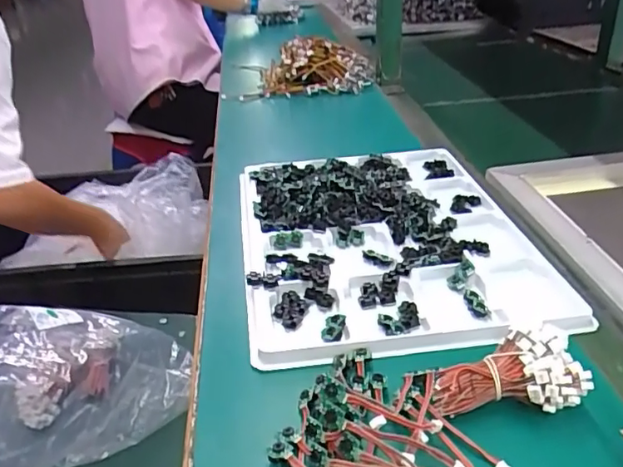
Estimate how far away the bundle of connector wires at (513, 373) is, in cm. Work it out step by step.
Opposite edges: (433, 383), (592, 377)
Actual size ≈ 11.1 cm
Apparent size = √((592 - 433)² + (383 - 377)²) = 159 px
Focal length ≈ 540 px
Depth = focal length × actual size / apparent size = 540 × 11.1 / 159 = 37.7 cm
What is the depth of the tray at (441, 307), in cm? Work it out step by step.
Opposite edges: (248, 351), (593, 309)
Actual size ≈ 37.0 cm
Apparent size = √((593 - 248)² + (351 - 309)²) = 348 px
Depth = focal length × actual size / apparent size = 540 × 37.0 / 348 = 57.4 cm
